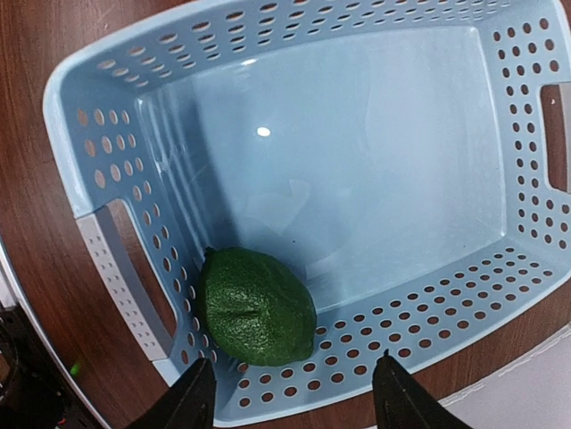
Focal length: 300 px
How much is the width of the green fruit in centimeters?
~7.1 cm
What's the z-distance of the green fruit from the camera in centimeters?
~15.8 cm
